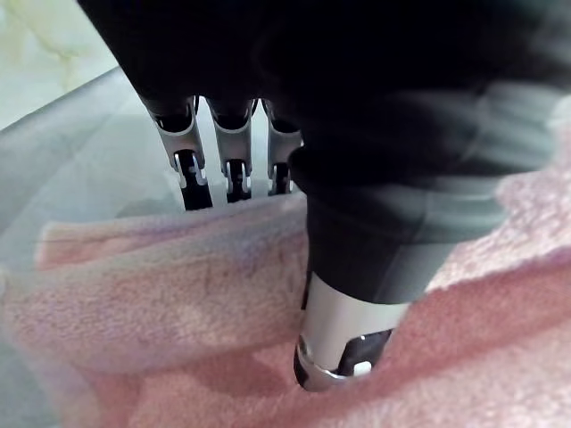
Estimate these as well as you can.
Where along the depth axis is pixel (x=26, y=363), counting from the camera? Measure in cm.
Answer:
13.3 cm.
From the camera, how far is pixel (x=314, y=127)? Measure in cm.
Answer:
6.2 cm.
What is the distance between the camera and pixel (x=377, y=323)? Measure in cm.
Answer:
7.4 cm.
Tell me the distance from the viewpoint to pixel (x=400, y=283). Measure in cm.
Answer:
6.6 cm.
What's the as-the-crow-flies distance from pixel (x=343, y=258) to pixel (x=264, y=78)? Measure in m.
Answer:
0.050 m.
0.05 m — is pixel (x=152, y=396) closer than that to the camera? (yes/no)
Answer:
No.
